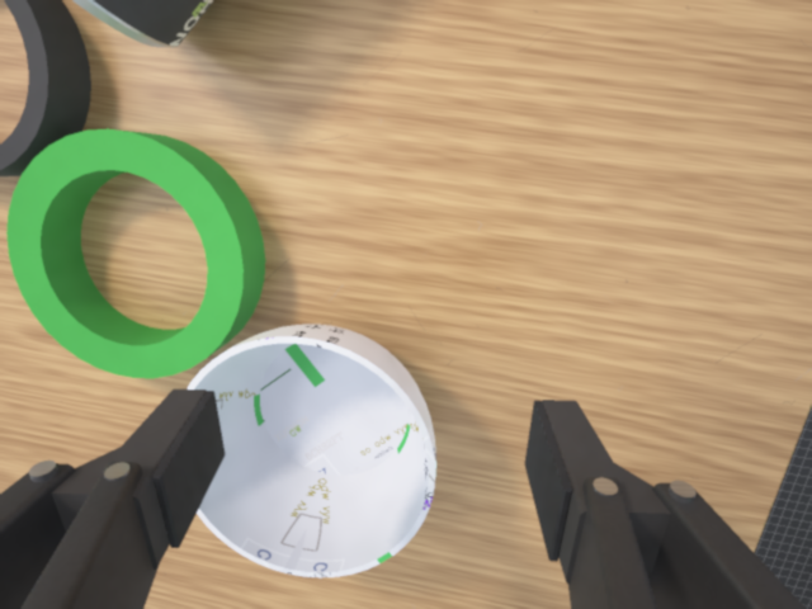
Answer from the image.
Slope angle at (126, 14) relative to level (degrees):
61
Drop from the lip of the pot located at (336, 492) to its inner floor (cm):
4.9
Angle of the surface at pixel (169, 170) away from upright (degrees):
90
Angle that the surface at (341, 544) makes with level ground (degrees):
82
